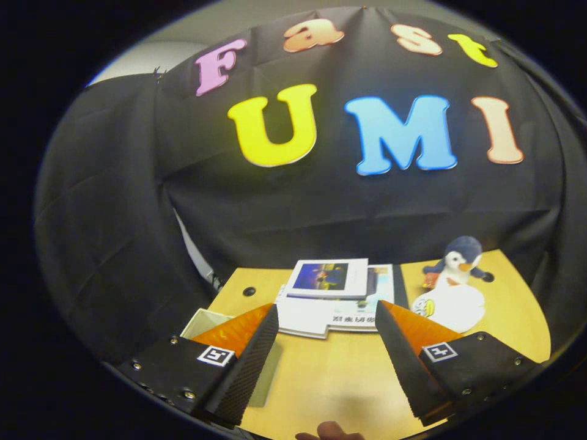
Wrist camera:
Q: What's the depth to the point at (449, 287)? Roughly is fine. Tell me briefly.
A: Approximately 334 millimetres.
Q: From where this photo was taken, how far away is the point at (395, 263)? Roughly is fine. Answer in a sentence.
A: It's about 659 millimetres away.
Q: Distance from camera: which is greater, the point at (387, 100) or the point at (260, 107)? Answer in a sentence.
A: The point at (260, 107) is the farther one.
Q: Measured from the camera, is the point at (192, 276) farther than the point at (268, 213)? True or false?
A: true
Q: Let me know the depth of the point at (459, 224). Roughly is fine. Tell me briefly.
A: Roughly 505 millimetres from the viewpoint.
